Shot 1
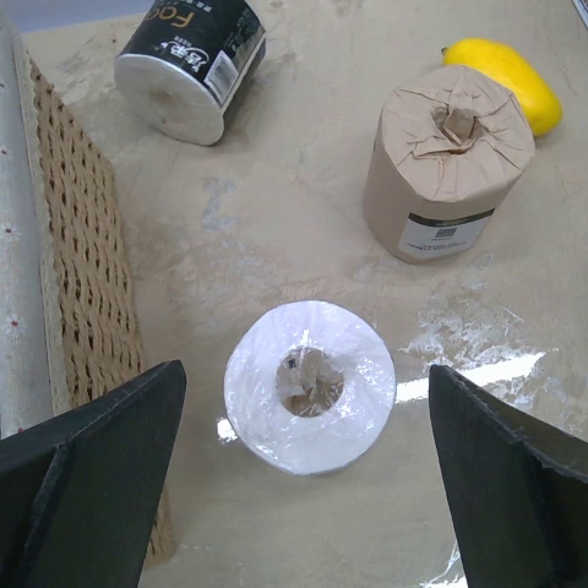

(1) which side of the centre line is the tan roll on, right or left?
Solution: right
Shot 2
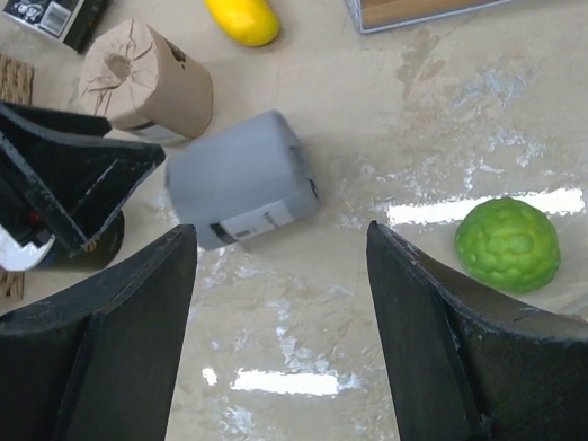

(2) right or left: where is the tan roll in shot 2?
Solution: left
